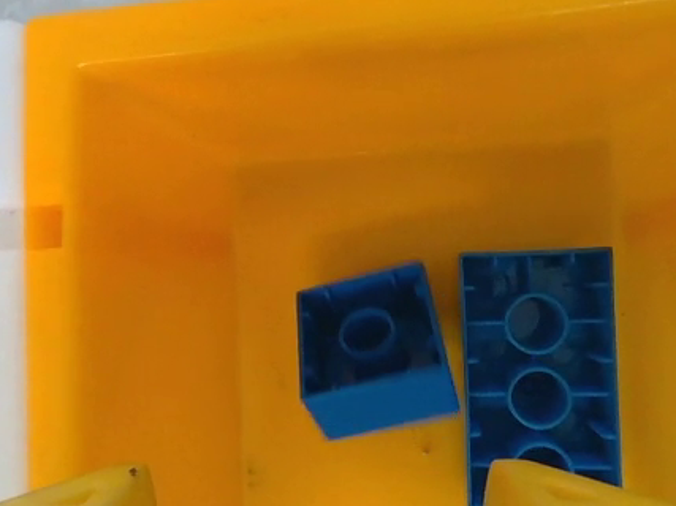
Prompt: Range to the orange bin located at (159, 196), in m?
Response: ~0.121 meters

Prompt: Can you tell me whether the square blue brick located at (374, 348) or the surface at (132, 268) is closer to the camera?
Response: the surface at (132, 268)

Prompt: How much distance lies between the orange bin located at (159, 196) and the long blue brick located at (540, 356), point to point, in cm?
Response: ~8.6 centimeters

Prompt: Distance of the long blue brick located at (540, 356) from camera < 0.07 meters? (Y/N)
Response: N

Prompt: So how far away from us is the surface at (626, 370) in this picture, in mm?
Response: ~151 millimeters

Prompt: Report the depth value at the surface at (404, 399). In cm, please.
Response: ~12.8 centimeters

